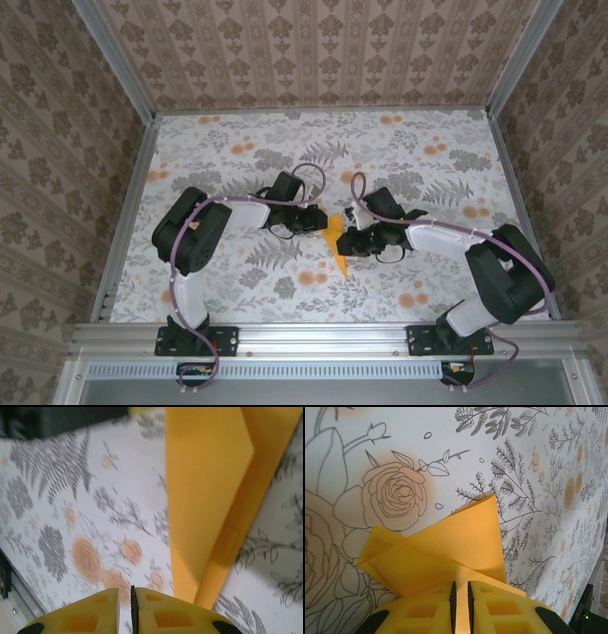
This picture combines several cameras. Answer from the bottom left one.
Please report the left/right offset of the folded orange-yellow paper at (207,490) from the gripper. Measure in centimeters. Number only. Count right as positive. +4.0
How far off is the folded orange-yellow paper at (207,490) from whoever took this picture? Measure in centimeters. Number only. 10.7
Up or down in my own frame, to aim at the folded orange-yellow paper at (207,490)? up
